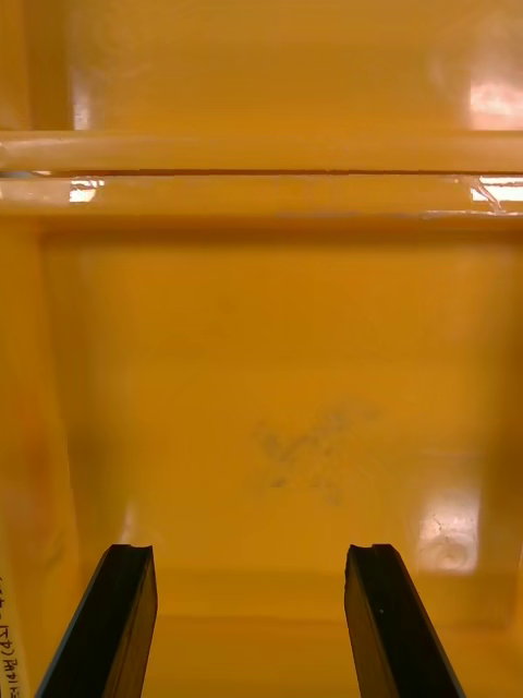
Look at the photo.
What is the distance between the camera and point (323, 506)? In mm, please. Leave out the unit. 281
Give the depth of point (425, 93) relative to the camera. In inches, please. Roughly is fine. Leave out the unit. 9
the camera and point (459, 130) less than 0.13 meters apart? no
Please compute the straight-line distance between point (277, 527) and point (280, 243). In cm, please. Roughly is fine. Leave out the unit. 18
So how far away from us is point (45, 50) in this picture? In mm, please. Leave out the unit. 220
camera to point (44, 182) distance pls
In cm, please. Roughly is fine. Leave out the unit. 18
